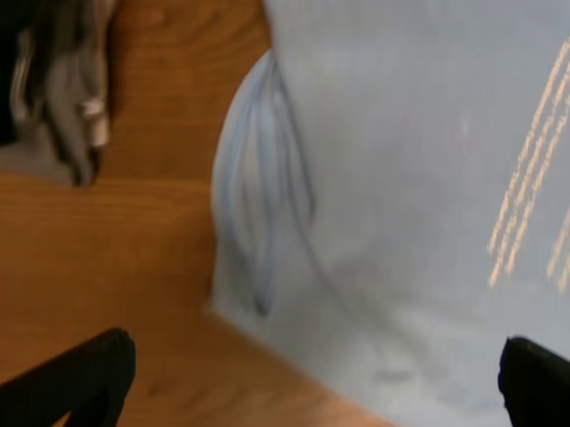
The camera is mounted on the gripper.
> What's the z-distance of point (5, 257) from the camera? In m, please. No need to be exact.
It's about 0.32 metres away.
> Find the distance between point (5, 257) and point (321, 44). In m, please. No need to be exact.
I'd say 0.29 metres.
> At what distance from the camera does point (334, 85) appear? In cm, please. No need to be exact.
Close to 27 centimetres.
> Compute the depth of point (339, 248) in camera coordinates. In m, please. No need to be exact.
The depth is 0.28 metres.
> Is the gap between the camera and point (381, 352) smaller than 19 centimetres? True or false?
False.
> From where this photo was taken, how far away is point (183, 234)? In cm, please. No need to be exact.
That's 30 centimetres.
